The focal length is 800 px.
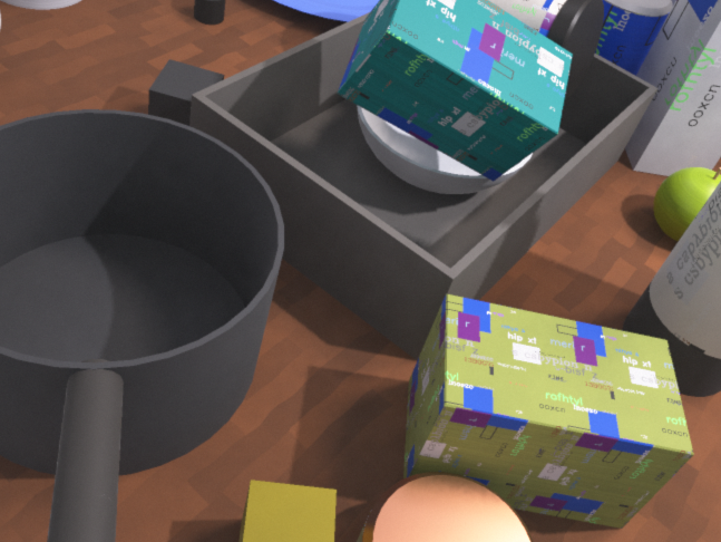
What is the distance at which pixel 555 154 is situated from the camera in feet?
2.140

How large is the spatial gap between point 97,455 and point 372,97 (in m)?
0.291

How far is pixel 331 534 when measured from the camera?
35.5cm

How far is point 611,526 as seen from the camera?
0.432 metres

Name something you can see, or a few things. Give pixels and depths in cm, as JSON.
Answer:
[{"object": "cap", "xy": [210, 5], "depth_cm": 66.7}, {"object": "box", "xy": [457, 71], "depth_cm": 46.1}, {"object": "cube", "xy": [286, 535], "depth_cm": 35.1}]

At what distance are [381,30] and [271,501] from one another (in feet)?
0.886

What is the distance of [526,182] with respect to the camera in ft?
2.029

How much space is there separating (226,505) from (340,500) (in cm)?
5.7

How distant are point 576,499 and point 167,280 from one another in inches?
10.29

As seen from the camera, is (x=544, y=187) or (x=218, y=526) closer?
(x=218, y=526)

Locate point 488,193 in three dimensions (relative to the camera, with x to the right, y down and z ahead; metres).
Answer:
(0.097, -0.059, 0.599)

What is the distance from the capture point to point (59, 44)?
2.033ft

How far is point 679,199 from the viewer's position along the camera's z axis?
22.83 inches

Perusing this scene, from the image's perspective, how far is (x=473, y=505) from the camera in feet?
1.260

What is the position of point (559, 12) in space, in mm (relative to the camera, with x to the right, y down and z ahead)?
(136, -176, 538)

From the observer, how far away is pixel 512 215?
474 mm

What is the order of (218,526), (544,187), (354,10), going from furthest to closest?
(354,10), (544,187), (218,526)
